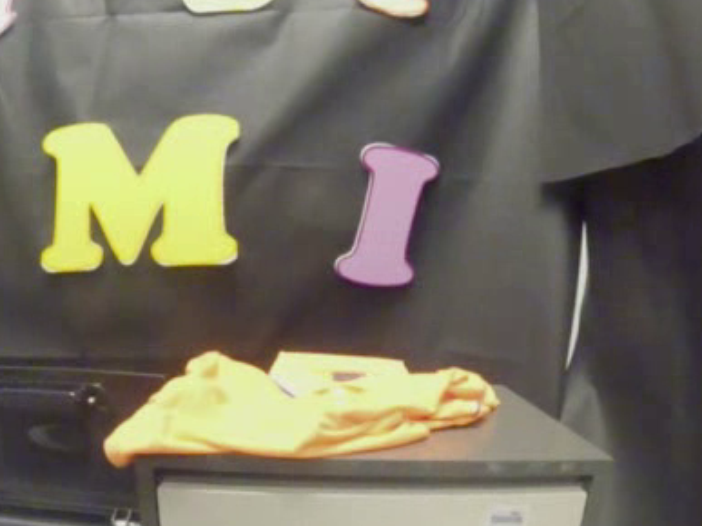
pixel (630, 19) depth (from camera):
81.5 cm.
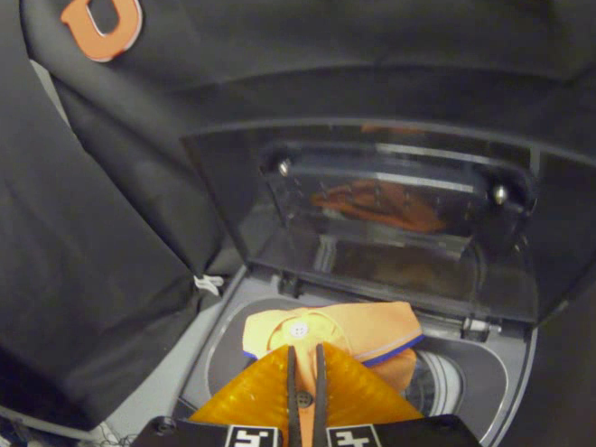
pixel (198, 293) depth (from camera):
125.9 cm.
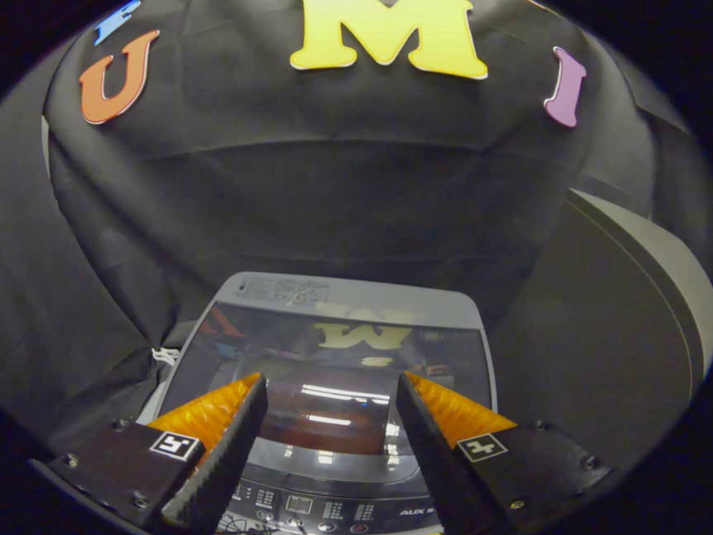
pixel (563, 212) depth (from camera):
48.3 cm.
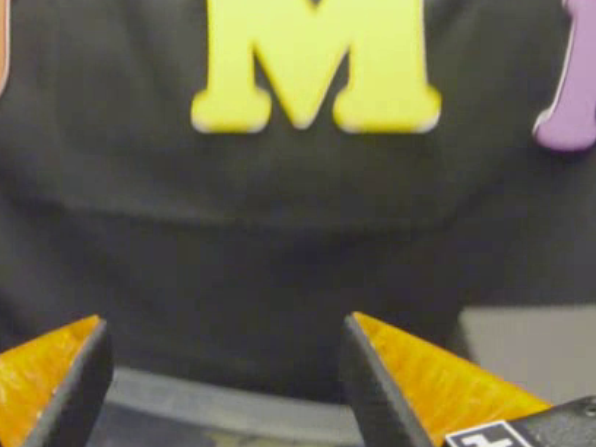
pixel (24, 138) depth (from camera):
66.4 cm.
